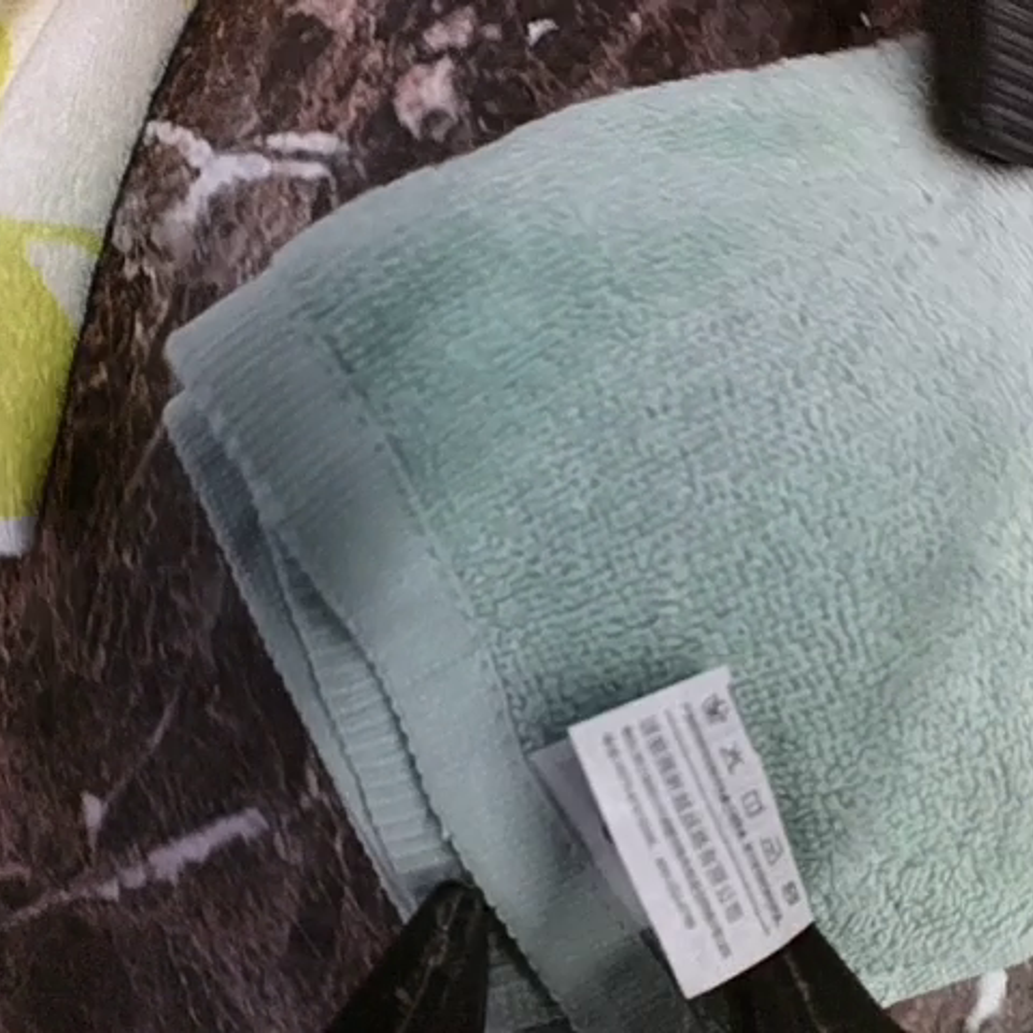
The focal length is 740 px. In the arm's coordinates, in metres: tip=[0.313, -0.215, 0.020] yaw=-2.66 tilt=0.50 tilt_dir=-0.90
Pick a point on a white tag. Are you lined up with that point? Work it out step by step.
White tag: at (672, 762)
Spot straight below the gripper: (606, 910)
Offset right in the image: about 0.009 m
Offset up in the image: about 0.027 m
Image right, in the arm's axes = (cos(yaw), sin(yaw)) = (cos(-2.66), sin(-2.66)) = (-0.886, -0.463)
Image up, in the arm's axes = (-sin(yaw), cos(yaw)) = (0.463, -0.886)
Move = offset right * image right + offset up * image up = 0.009 * (-0.886, -0.463) + 0.027 * (0.463, -0.886) = (0.005, -0.028) m
Target = tip + move = (0.313, -0.215) + (0.005, -0.028) = (0.318, -0.243) m
Length of the move = sqrt(0.005^2 + (-0.028)^2) = 0.028 m
Lined up (within 0.02 m)? 0.028 >= 0.02, so no
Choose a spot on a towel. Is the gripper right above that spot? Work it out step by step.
Towel: at (709, 375)
Spot straight below the gripper: (606, 910)
Offset right in the image: about 0.015 m
Offset up in the image: about 0.071 m
Image right, in the arm's axes = (cos(yaw), sin(yaw)) = (cos(-2.66), sin(-2.66)) = (-0.886, -0.463)
Image up, in the arm's axes = (-sin(yaw), cos(yaw)) = (0.463, -0.886)
Move = offset right * image right + offset up * image up = 0.015 * (-0.886, -0.463) + 0.071 * (0.463, -0.886) = (0.020, -0.070) m
Target = tip + move = (0.313, -0.215) + (0.020, -0.070) = (0.333, -0.285) m
Length of the move = sqrt(0.020^2 + (-0.070)^2) = 0.073 m
Lined up (within 0.02 m)? 0.073 >= 0.02, so no
